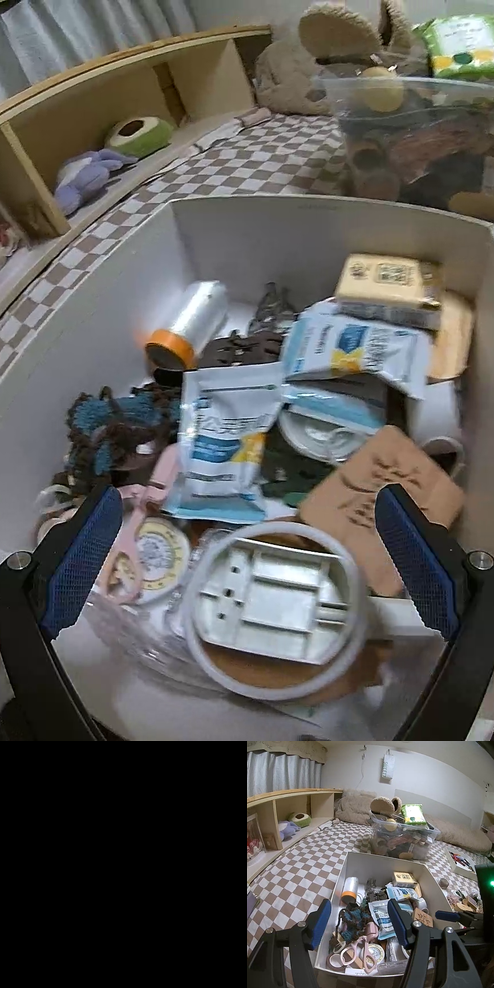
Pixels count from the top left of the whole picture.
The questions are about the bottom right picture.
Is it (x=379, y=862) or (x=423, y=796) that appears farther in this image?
(x=423, y=796)

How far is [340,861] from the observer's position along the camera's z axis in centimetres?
49.1

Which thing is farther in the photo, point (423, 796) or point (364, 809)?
point (423, 796)

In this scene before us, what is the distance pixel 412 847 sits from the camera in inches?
23.42

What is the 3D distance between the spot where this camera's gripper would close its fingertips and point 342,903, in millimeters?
196

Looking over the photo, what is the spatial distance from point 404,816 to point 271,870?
2.082ft

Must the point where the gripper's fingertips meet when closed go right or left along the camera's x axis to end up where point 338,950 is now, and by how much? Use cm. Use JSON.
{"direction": "left", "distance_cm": 4.3}

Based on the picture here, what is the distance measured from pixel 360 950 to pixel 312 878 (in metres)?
0.283

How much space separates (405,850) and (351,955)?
542 millimetres

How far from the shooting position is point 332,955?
0.527 feet

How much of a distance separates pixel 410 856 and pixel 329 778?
1273 millimetres

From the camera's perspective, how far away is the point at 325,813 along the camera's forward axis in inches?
38.45

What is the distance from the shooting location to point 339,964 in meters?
0.149

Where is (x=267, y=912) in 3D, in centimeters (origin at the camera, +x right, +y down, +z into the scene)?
(-27.9, 12.8, 20.5)

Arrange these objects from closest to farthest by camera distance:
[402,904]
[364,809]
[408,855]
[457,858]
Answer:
[402,904] → [408,855] → [457,858] → [364,809]

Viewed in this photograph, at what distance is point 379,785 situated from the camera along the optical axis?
108.8cm

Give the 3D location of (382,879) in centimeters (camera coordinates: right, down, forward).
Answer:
(4.1, 5.1, 38.8)

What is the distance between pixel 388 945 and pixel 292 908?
26.0 centimetres

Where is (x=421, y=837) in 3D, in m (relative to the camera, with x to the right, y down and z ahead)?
(0.266, -0.140, 0.559)

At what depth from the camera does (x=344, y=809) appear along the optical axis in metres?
0.967

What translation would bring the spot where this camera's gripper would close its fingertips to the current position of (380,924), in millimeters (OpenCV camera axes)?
(37, 87, 101)

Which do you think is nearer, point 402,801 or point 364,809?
point 364,809

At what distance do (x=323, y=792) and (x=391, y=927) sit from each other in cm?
92.0

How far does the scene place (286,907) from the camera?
24.0cm

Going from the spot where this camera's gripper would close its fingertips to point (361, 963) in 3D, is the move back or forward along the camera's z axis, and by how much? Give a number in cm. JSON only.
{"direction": "forward", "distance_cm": 3.6}

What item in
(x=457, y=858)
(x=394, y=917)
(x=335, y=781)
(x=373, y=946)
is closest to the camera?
(x=394, y=917)

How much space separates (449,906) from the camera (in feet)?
0.705
